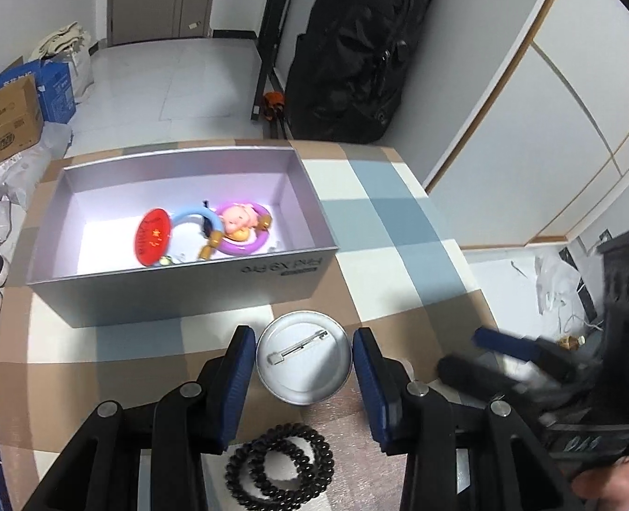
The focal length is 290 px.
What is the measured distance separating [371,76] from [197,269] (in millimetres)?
427

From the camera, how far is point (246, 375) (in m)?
0.097

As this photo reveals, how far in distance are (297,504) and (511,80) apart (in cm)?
52.5

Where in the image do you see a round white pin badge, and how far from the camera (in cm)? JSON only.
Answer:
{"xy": [304, 364], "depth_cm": 11.4}

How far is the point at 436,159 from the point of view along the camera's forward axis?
0.423m

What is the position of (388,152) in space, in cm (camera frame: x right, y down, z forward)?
(10.0, -13.9, 35.9)

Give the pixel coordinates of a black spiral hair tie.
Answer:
(279,466)

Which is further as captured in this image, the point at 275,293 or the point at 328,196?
the point at 328,196

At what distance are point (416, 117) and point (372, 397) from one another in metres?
0.498

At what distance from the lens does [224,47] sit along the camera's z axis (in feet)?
5.163

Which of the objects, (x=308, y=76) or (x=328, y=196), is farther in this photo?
(x=308, y=76)

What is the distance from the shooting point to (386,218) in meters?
0.281

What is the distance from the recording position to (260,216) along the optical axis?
225 mm

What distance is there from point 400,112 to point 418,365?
1.530 ft

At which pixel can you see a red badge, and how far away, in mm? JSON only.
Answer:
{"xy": [152, 235], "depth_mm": 179}

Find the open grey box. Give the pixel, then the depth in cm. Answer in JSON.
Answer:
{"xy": [191, 293], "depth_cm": 15.1}

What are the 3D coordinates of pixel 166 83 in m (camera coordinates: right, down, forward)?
(-0.732, -0.877, 1.115)

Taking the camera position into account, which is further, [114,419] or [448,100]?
[448,100]

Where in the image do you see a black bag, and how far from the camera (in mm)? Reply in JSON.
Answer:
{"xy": [349, 41], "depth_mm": 357}

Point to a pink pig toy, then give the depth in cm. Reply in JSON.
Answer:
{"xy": [238, 223], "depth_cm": 20.7}

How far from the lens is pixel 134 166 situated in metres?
0.166

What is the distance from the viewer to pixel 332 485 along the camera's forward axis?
13.4cm

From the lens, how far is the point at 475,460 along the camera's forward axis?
2.17 inches
